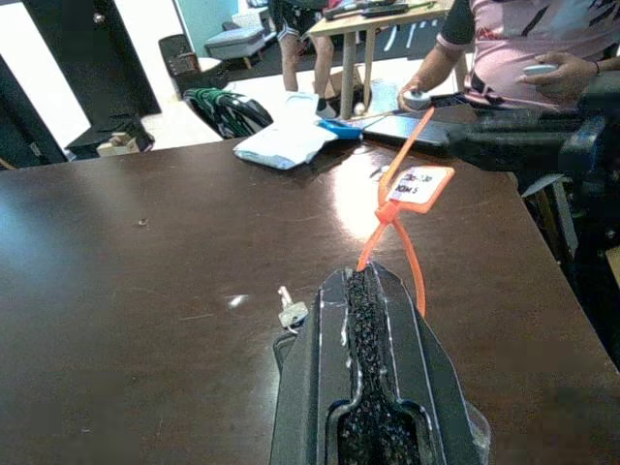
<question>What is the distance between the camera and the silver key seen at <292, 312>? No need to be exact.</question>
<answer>It's about 34 cm away.</answer>
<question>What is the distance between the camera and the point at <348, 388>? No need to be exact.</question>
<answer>It's about 7 cm away.</answer>
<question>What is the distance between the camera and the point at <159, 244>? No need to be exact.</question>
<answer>It's about 48 cm away.</answer>
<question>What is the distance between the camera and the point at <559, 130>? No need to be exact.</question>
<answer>It's about 18 cm away.</answer>
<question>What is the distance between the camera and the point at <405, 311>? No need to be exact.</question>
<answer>It's about 8 cm away.</answer>
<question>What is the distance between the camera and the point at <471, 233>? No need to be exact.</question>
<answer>It's about 38 cm away.</answer>
